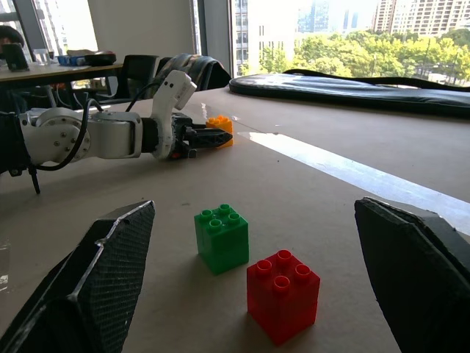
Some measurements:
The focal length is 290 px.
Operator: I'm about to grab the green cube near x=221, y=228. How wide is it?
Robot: About 4.2 centimetres.
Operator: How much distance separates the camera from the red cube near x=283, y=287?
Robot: About 15.6 centimetres.
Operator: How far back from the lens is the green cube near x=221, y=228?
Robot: About 21.4 centimetres.
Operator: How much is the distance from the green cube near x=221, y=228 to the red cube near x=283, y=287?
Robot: About 7.1 centimetres.
